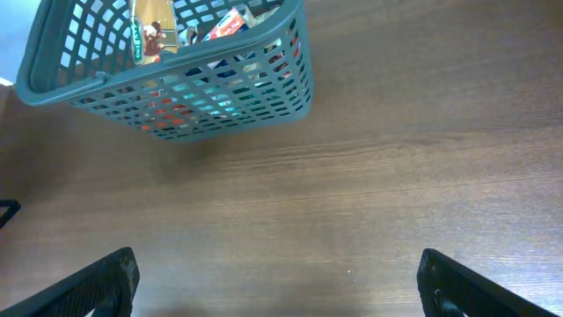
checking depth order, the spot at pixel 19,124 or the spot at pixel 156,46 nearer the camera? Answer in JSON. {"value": "spot at pixel 156,46"}
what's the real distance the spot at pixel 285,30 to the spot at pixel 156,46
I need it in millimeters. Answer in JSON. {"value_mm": 277}
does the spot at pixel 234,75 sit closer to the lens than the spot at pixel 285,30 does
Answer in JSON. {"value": false}
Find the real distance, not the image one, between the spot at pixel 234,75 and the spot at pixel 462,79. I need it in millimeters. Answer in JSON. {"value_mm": 395}
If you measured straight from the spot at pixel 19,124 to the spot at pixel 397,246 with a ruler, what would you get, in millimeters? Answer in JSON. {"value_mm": 1073}
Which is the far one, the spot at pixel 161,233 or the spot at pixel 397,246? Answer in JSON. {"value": "spot at pixel 161,233"}
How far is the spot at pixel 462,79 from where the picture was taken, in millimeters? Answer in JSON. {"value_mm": 492}
